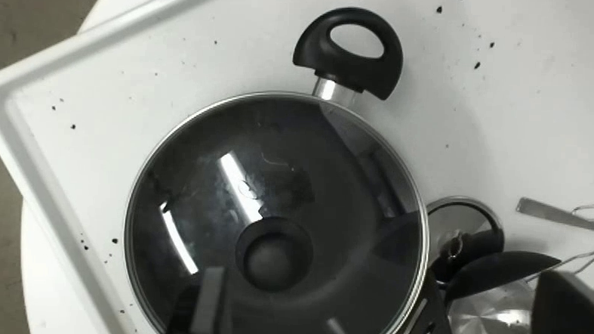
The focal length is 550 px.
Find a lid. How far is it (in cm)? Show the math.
Position in the image: (240, 182)
Edges: (141, 173), (419, 289)
Apparent size = √((419 - 141)² + (289 - 173)²) = 301 px
Real size ≈ 24.9 cm
Distance from the camera = focal length × real size / apparent size = 550 × 24.9 / 301 = 45.5 cm
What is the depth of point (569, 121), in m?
0.52
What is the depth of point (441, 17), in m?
0.51
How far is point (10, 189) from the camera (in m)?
1.36
